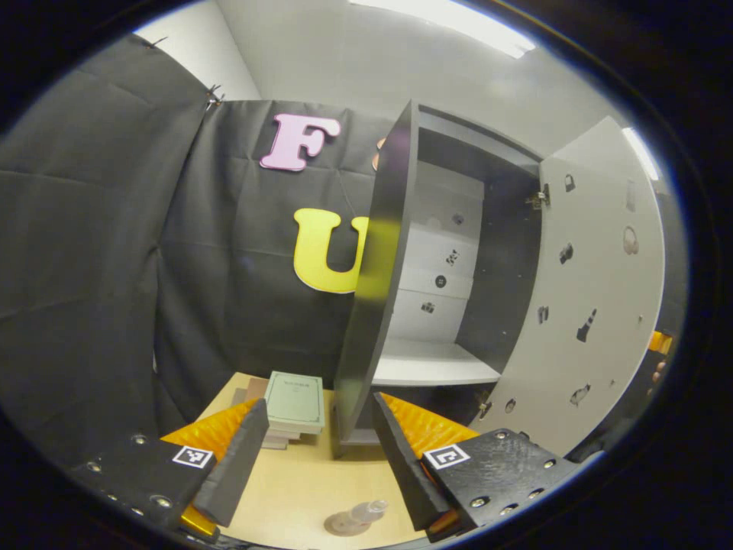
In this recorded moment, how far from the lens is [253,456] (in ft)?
0.29

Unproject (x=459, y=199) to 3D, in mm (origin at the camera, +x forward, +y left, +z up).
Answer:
(782, -337, 295)

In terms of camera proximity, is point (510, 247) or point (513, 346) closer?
point (513, 346)

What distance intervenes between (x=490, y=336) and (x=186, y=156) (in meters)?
1.39

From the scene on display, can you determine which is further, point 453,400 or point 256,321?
point 256,321

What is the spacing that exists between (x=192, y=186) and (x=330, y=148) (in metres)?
0.62

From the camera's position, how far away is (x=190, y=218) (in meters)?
0.75

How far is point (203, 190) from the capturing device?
0.76m

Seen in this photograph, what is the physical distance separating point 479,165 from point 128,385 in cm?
151.0

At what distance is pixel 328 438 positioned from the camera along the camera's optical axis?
59.3cm

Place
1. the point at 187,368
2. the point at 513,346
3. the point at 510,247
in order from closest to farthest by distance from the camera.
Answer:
the point at 513,346
the point at 510,247
the point at 187,368

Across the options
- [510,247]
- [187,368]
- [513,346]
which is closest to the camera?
[513,346]

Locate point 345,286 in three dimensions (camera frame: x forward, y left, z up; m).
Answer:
(0.903, 0.077, -0.050)

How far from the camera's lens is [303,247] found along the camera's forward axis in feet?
2.86

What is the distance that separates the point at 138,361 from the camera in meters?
0.56

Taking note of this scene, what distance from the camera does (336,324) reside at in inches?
36.41

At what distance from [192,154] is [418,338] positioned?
48.71 inches

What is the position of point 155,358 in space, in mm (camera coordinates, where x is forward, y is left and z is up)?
(694, 885, -422)

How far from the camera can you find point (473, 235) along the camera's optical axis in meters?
0.80

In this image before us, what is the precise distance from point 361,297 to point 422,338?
0.30 meters

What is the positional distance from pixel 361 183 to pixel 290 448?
3.603ft

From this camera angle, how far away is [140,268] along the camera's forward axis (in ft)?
1.96

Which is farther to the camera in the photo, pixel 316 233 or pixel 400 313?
pixel 316 233
